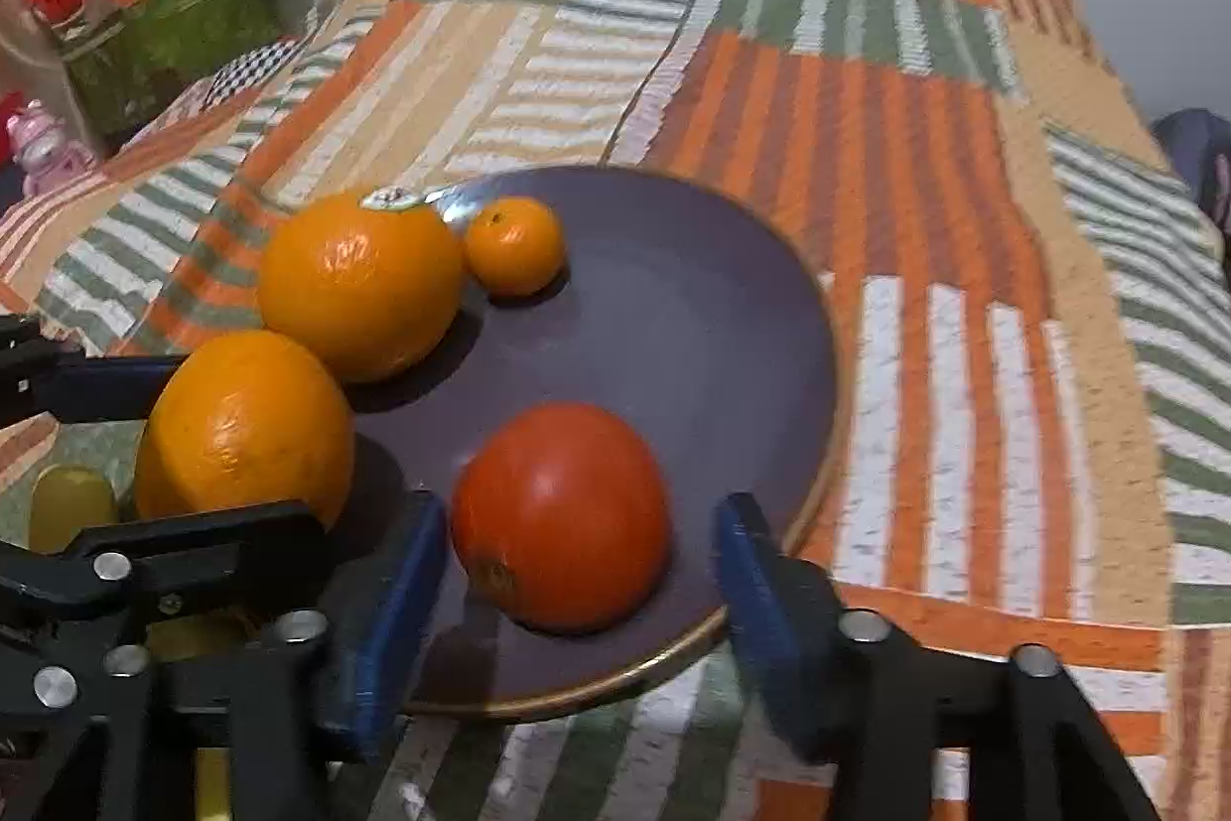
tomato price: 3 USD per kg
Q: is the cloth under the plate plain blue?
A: no, it's multicolored and striped
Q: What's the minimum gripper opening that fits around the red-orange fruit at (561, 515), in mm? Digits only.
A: 44
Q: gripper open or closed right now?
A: open
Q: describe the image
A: Black gripper fingers with blue pads reach over a plate of orange citrus fruit and a tomato, set on a patterned striped cloth.
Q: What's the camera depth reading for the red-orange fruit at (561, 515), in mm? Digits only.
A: 112
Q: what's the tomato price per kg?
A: 3 USD
